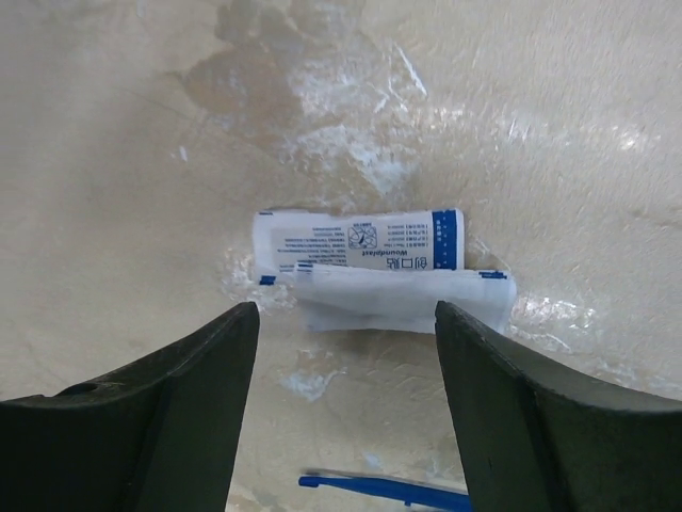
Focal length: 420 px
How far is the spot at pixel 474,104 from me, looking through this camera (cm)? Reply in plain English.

From where the picture was taken, the spot at pixel 474,104 is about 15.6 cm away.

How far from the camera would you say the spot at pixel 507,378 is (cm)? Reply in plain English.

From the lens, the spot at pixel 507,378 is about 8.4 cm away.

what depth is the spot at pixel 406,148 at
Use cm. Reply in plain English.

The spot at pixel 406,148 is at a depth of 16.3 cm.

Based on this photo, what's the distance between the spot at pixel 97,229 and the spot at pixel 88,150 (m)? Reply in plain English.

The distance from the spot at pixel 97,229 to the spot at pixel 88,150 is 0.036 m.

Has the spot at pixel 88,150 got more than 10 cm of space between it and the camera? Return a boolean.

True

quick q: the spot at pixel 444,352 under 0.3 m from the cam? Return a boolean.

True

